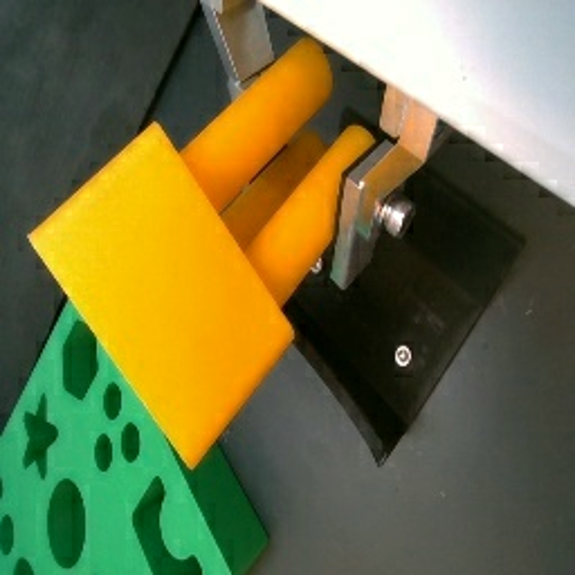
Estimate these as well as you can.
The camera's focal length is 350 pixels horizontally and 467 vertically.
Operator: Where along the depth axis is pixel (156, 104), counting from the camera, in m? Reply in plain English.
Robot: Along the camera's viewing axis, pixel (156, 104) is 0.361 meters out.
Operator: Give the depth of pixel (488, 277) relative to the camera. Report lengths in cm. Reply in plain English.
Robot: Seen from the camera, pixel (488, 277) lies at a depth of 19.5 centimeters.
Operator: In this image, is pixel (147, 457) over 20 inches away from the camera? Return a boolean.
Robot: False
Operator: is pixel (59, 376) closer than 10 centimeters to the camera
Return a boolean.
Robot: False
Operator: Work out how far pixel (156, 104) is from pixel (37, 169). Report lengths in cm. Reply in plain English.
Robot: A straight line from pixel (156, 104) to pixel (37, 169) would be 12.8 centimeters long.
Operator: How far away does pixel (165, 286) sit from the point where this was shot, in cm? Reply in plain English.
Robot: Pixel (165, 286) is at a depth of 9.6 centimeters.
